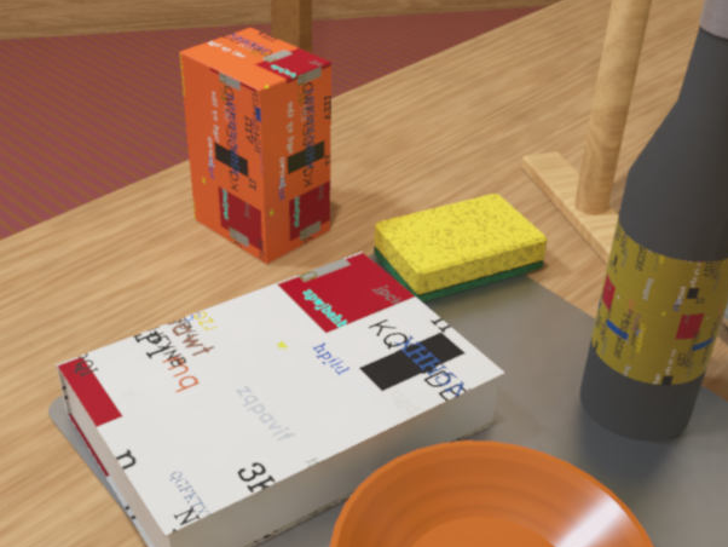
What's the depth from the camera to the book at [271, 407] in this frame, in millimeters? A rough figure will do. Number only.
465
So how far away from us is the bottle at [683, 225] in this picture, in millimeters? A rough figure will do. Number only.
427
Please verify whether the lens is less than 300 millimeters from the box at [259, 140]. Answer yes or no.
No
